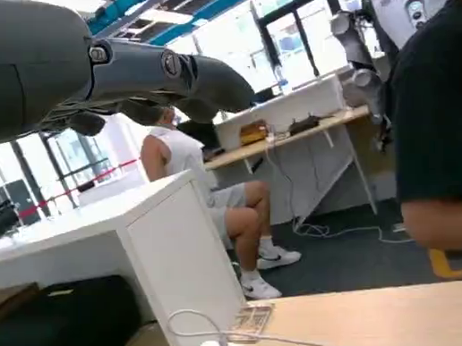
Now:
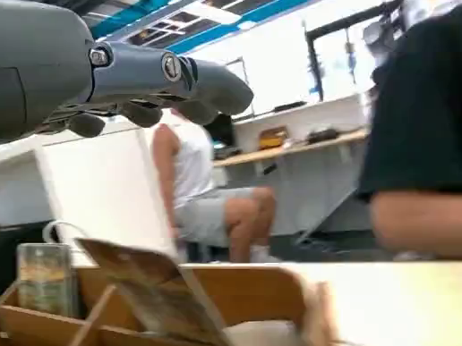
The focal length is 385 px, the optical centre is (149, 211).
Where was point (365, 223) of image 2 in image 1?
[357, 199]
